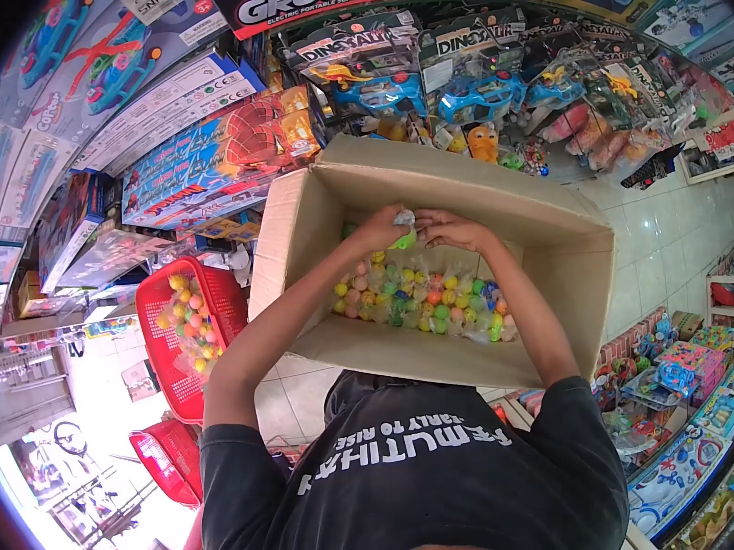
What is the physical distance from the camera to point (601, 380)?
1.10 m

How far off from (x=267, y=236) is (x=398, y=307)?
374 millimetres

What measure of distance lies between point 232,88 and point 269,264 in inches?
11.12

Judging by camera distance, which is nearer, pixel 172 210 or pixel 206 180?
pixel 206 180

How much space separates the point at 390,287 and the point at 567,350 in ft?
1.48

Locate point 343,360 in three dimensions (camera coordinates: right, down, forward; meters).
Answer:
(-0.036, 0.127, 0.405)

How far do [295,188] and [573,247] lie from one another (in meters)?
0.50

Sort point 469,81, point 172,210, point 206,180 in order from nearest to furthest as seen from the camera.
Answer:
point 469,81, point 206,180, point 172,210

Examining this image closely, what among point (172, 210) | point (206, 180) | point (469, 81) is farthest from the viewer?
point (172, 210)

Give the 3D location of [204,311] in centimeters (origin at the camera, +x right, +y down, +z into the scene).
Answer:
(-43.7, 9.6, 66.2)

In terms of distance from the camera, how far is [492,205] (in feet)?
1.27

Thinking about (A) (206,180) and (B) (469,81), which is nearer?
(B) (469,81)

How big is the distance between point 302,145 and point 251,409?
1.154ft

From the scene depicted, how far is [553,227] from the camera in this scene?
46.6 centimetres

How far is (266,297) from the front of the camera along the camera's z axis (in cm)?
42.3

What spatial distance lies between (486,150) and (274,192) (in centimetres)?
63.8

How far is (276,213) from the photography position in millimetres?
432

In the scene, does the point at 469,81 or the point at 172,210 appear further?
the point at 172,210

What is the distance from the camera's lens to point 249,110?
353mm

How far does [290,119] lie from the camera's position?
34.6cm

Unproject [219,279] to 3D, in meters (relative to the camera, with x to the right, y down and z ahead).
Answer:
(-0.364, 0.010, 0.627)

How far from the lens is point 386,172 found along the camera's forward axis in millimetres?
368

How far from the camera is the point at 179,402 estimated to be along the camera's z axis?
61.0 centimetres
